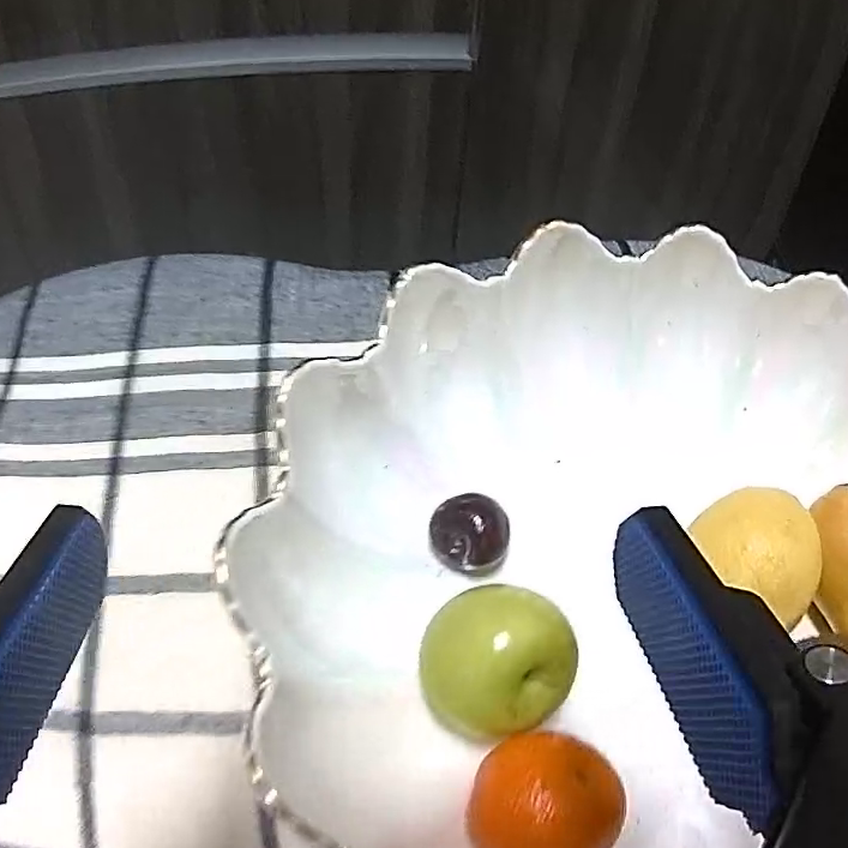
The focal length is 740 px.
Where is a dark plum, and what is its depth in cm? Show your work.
Position in the image: (471, 530)
Edges: (428, 536), (509, 536)
Size in pixels = 509 - 428 = 81 px
True size: about 2.8 cm
Depth = focal length * true size / size in pixels = 740 * 2.8 / 81 = 25.6 cm
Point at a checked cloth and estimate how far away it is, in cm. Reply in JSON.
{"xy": [78, 463], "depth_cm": 29.5}
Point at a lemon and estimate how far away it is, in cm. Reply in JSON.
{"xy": [756, 551], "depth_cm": 20.2}
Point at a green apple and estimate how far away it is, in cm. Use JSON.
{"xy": [497, 660], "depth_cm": 19.2}
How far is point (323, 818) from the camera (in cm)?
15.6
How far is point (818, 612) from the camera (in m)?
0.227
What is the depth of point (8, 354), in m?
0.335
